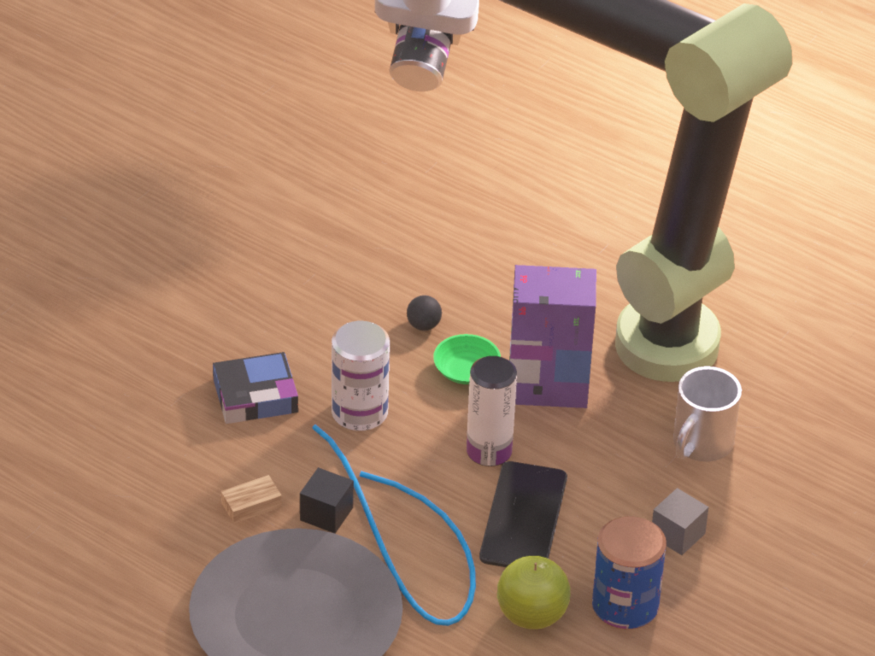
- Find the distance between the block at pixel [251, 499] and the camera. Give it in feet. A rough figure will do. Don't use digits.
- eleven feet
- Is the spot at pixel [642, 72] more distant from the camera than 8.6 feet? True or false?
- true
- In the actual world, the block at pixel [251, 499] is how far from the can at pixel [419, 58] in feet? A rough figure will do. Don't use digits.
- two feet
